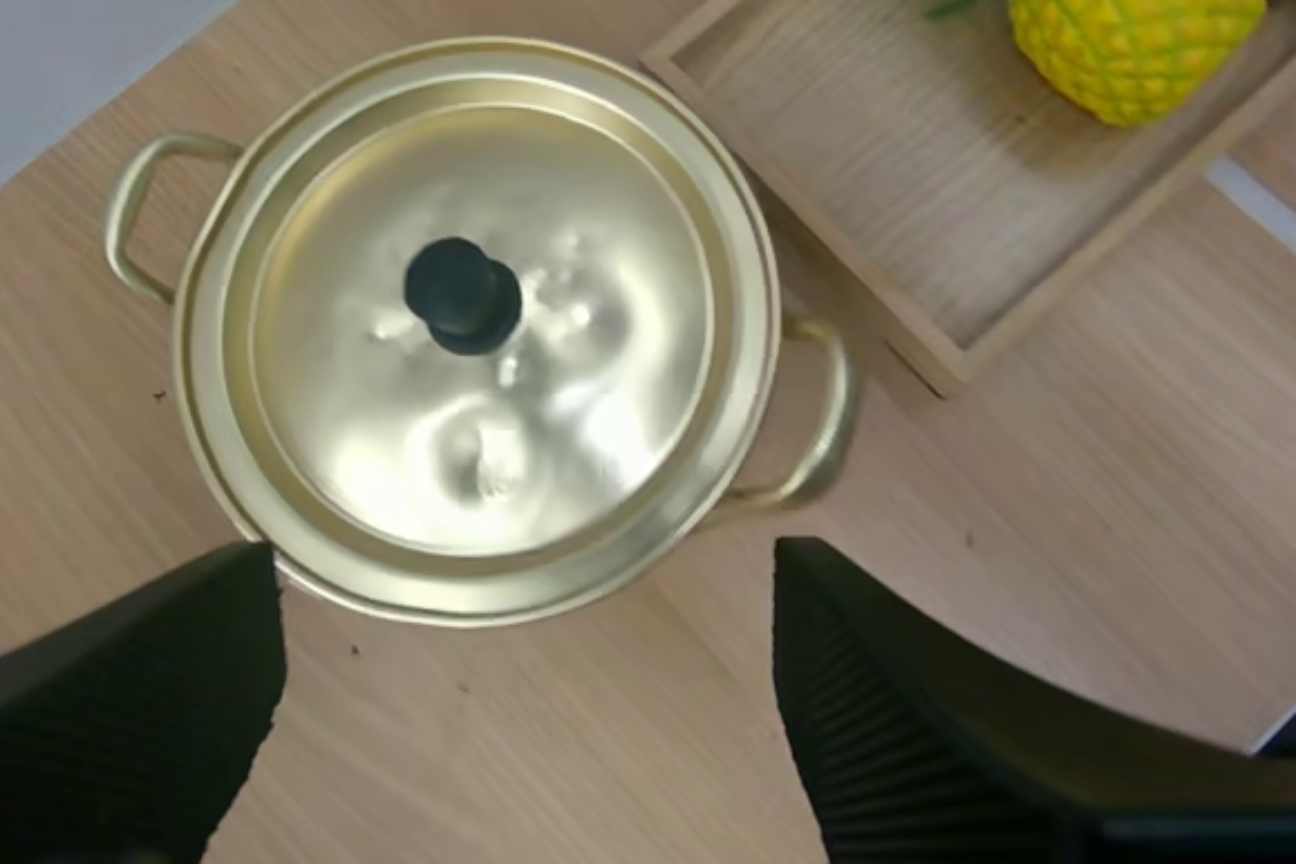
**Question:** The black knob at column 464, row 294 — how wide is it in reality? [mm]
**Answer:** roughly 34 mm

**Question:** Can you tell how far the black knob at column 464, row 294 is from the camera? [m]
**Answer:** roughly 0.216 m

